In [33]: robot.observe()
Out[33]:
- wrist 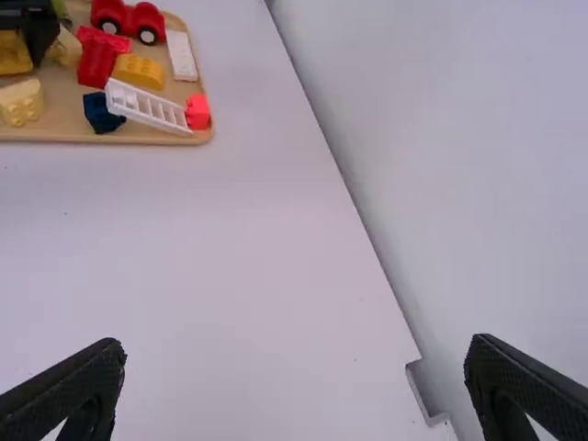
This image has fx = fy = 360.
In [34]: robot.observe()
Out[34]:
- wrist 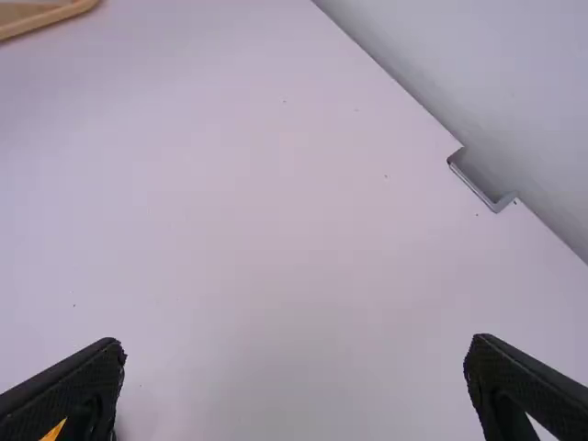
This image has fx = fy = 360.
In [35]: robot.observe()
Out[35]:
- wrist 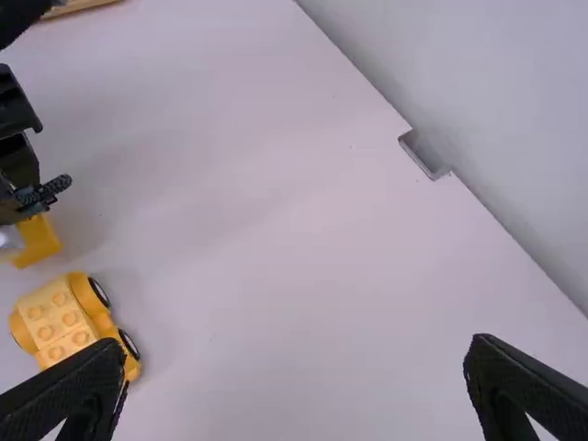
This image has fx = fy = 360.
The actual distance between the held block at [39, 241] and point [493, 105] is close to forty-two centimetres.
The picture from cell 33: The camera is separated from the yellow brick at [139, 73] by forty-six centimetres.
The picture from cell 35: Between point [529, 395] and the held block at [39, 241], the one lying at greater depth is the held block at [39, 241].
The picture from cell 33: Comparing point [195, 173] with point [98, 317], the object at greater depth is point [195, 173].
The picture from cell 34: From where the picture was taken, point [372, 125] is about thirty-three centimetres away.
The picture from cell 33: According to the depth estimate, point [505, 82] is thirty-four centimetres from the camera.
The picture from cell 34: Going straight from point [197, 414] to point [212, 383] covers two centimetres.
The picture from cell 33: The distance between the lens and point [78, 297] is thirty-two centimetres.
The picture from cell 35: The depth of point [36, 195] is twenty-two centimetres.
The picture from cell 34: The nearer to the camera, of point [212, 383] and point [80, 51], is point [212, 383].
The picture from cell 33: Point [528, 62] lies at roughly thirty-two centimetres from the camera.
